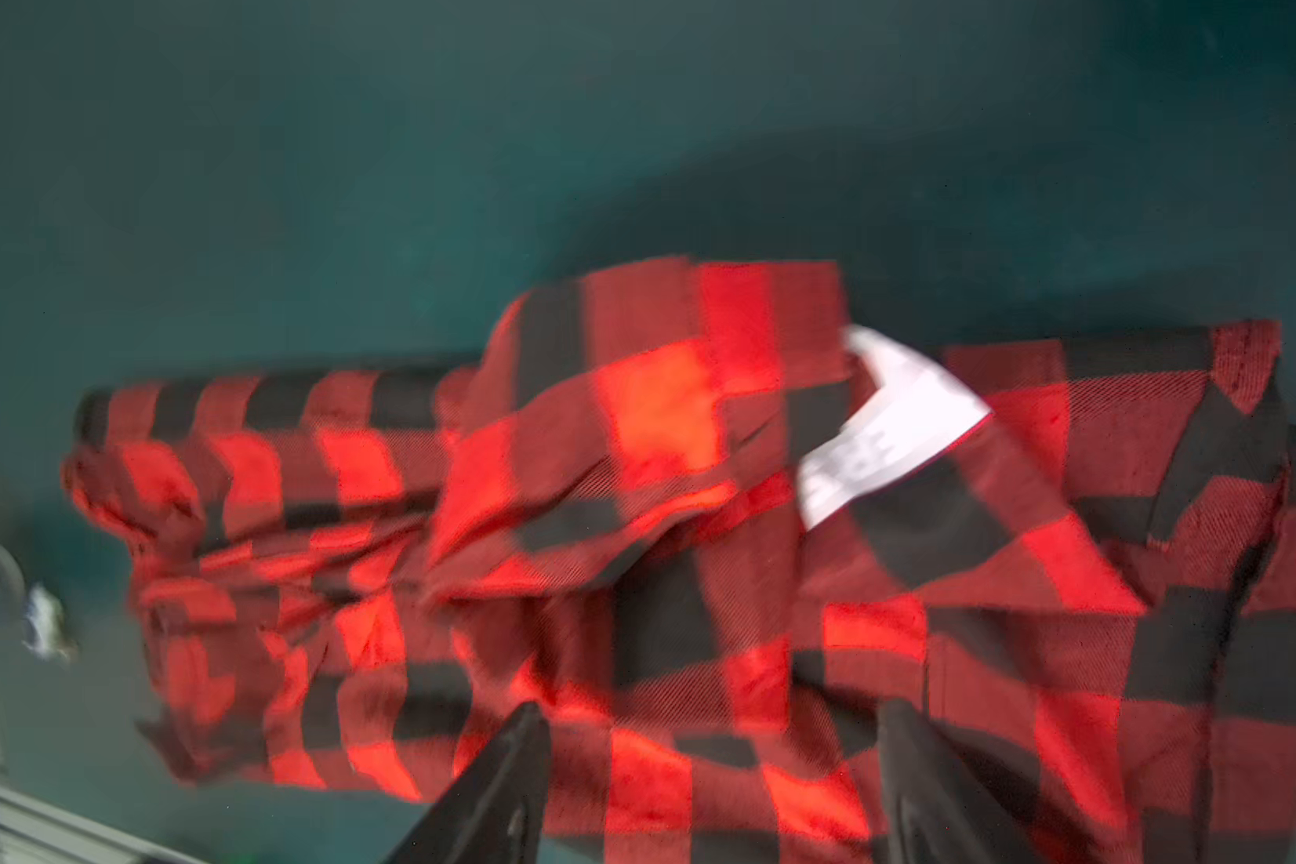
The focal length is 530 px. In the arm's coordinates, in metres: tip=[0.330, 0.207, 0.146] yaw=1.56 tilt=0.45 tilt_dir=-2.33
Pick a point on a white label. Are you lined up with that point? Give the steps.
White label: pixel (886, 430)
Going straight down, the gripper lands at: (777, 544)
Error right in the picture: about 0.033 m
Error up in the picture: about 0.039 m
Picture right, in the arm's axes = (cos(yaw), sin(yaw)) = (cos(1.56), sin(1.56)) = (0.011, 1.000)
Picture up, in the arm's axes = (-sin(yaw), cos(yaw)) = (-1.000, 0.011)
Move = error right * picture right + error up * picture up = 0.033 * (0.011, 1.000) + 0.039 * (-1.000, 0.011) = (-0.039, 0.033) m
Goal = tip + move = (0.330, 0.207) + (-0.039, 0.033) = (0.291, 0.240) m
Length of the move = sqrt((-0.039)^2 + 0.033^2) = 0.051 m
Lined up (within 0.02 m)? 0.051 >= 0.02, so no
